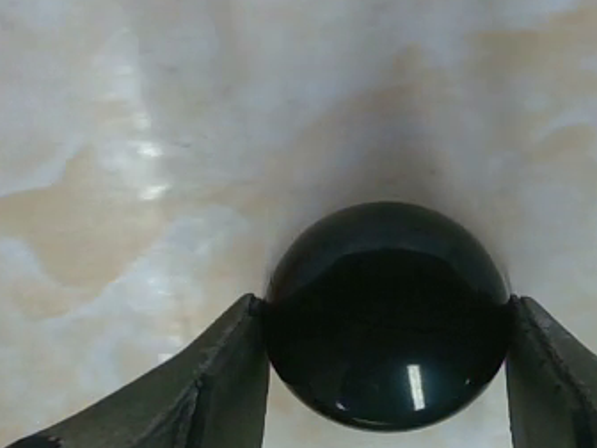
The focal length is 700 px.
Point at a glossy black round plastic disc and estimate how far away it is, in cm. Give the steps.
Pixel: (388, 315)
Edge pixels: (265, 316), (510, 316)
Apparent span = 510 - 265 = 245 px
True span ≈ 4.8 cm
Distance from the camera = focal length * true span / apparent span = 700 * 4.8 / 245 = 13.7 cm
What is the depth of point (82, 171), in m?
0.149
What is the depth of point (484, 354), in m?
0.135
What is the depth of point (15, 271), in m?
0.157
